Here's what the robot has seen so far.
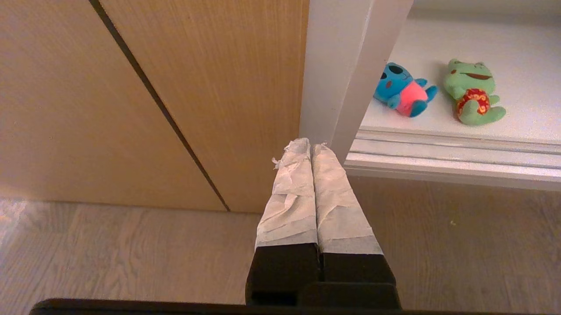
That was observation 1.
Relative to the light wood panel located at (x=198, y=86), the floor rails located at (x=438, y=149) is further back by 42.7 centimetres.
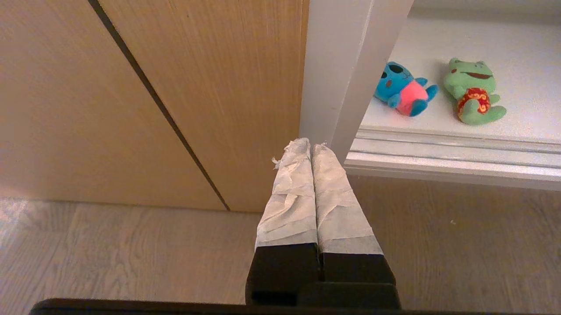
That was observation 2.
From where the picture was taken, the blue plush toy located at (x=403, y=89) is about 68.3 centimetres away.
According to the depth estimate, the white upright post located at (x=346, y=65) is 38.9 centimetres from the camera.
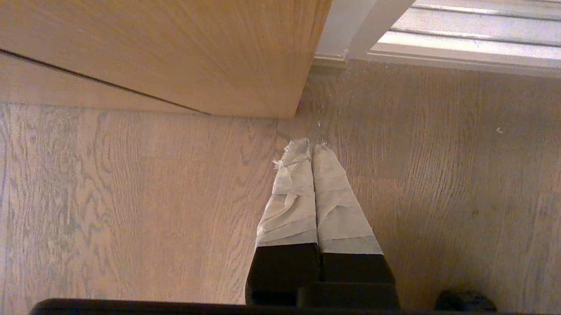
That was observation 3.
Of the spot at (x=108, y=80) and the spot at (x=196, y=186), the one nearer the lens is the spot at (x=108, y=80).
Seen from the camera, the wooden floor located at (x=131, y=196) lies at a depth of 55.9 centimetres.
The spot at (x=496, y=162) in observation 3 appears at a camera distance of 54.4 centimetres.
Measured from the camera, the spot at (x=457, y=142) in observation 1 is 71.1 centimetres away.
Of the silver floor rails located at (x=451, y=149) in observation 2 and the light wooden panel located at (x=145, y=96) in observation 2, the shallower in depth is the light wooden panel.
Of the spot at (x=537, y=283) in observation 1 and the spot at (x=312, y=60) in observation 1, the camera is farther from the spot at (x=537, y=283) in observation 1.
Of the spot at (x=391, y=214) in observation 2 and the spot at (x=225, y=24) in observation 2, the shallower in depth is the spot at (x=225, y=24) in observation 2.
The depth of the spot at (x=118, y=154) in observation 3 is 55.2 centimetres.
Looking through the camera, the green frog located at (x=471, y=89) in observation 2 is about 68.5 centimetres away.
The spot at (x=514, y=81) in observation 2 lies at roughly 77.2 centimetres from the camera.
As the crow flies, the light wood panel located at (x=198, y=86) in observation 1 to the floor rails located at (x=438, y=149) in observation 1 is 63.9 centimetres.
